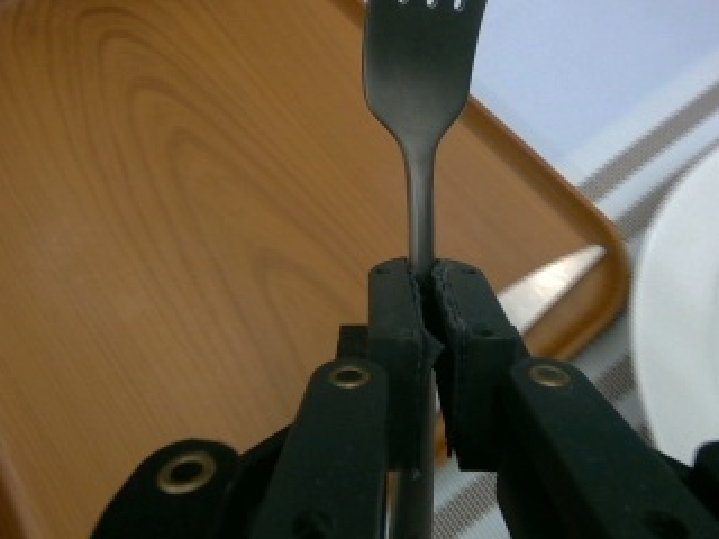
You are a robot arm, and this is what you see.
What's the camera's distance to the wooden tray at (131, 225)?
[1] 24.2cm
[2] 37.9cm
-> 1
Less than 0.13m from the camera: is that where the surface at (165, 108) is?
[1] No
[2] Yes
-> 1
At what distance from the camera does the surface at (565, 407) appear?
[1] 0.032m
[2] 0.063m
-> 2
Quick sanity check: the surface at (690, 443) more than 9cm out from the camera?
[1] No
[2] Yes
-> 2
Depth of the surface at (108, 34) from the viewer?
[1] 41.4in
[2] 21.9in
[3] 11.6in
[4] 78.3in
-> 3
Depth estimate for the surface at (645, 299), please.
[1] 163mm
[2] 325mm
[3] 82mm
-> 1
